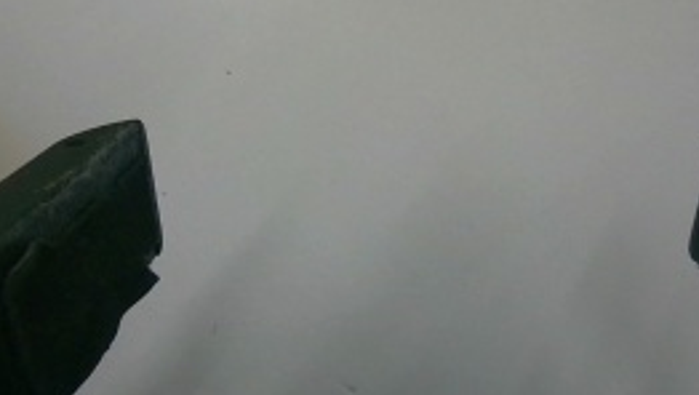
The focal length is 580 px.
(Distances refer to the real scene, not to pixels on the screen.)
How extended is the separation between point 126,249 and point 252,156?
96 millimetres

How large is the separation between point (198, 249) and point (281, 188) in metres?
0.03

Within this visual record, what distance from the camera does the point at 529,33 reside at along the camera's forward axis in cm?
19.0

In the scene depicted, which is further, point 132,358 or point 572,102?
point 572,102

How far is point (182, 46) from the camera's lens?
227 mm

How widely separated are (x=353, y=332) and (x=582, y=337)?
51 millimetres

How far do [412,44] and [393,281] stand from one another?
9.3 cm

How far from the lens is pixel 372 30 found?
208 mm

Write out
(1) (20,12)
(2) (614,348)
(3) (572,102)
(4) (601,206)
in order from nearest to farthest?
(2) (614,348)
(4) (601,206)
(3) (572,102)
(1) (20,12)

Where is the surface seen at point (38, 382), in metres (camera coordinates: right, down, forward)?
(-0.035, 0.021, 0.069)

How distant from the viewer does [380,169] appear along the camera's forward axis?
0.17 metres

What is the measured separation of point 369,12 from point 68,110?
0.382 ft

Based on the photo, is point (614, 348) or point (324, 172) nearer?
point (614, 348)

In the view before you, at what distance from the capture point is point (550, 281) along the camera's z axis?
0.13 meters

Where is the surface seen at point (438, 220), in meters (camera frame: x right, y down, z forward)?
(0.024, 0.006, 0.152)

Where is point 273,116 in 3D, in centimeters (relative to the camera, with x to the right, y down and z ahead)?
(-2.5, -2.7, 19.1)

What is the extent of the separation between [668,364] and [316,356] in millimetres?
76

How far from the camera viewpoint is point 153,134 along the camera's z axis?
19.7cm

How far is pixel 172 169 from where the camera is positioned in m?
0.18

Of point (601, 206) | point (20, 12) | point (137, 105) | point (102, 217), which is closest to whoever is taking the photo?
point (102, 217)

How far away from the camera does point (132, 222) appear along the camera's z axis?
0.09 m

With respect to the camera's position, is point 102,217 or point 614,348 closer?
point 102,217

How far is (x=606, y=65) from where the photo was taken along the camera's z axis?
17.3 cm
